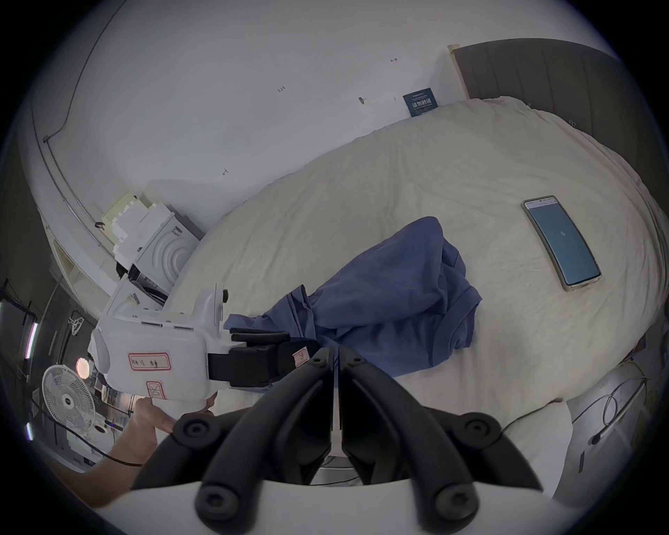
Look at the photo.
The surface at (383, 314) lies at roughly 20.5 cm from the camera.
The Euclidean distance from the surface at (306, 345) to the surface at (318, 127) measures 114.6 cm.
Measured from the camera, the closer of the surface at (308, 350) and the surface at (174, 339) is the surface at (174, 339).
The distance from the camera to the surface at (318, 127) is 93.9 cm.
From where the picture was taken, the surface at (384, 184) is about 42.7 cm away.
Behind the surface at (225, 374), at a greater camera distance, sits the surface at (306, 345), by 7.3 cm.
